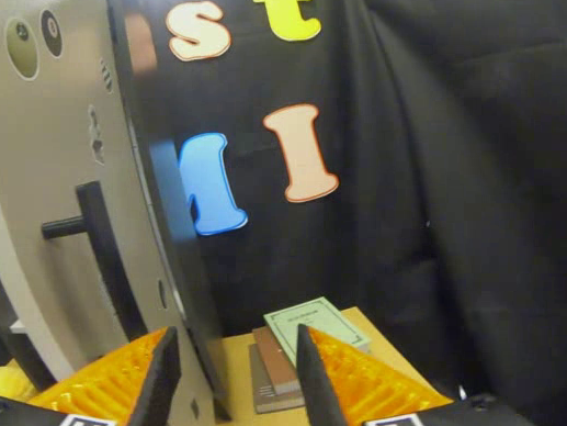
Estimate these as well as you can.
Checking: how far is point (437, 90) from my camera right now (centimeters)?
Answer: 83.7 cm
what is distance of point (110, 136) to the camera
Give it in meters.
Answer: 0.321 m
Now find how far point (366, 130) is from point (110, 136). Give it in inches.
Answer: 32.6 in
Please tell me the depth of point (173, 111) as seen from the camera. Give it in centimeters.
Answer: 89.3 cm
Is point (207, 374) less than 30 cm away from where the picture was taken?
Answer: no
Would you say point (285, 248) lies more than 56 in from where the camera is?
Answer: no
